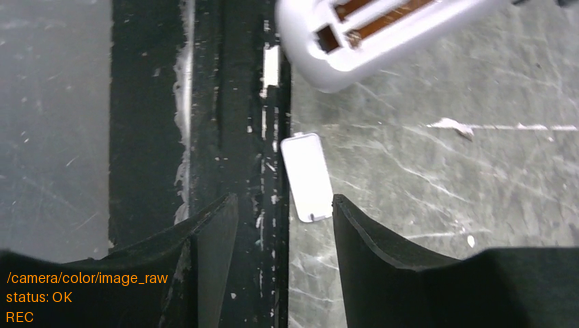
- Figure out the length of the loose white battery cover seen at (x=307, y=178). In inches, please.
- I'd say 2.5 inches.
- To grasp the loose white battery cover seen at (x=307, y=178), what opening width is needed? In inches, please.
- Best guess: 1.1 inches.
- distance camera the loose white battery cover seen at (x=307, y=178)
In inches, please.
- Roughly 8.3 inches from the viewpoint.
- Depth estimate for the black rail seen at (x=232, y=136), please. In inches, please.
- The depth is 8.3 inches.
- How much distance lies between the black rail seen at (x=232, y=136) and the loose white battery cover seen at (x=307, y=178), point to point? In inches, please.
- About 2.4 inches apart.
